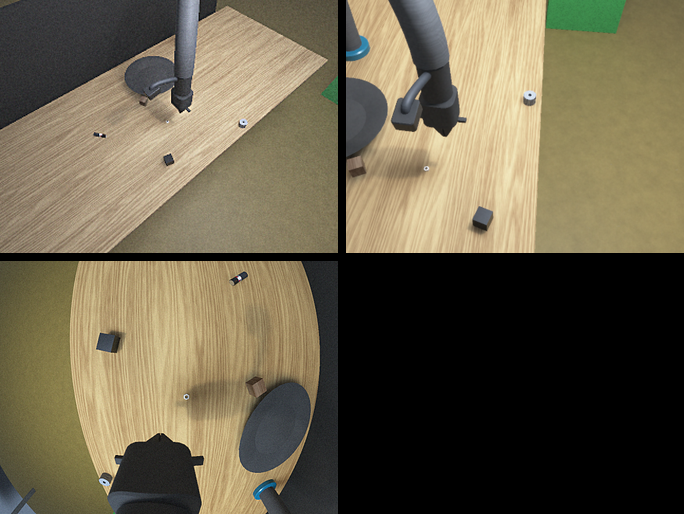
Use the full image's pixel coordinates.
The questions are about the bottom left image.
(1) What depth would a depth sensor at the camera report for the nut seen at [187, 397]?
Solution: 0.260m
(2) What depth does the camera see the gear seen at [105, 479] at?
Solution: 0.281m
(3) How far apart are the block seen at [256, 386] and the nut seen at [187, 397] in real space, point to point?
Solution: 0.133m
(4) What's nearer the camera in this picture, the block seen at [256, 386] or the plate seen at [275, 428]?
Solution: the block
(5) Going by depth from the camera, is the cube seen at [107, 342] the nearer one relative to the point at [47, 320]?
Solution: yes
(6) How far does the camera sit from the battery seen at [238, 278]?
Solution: 0.204m
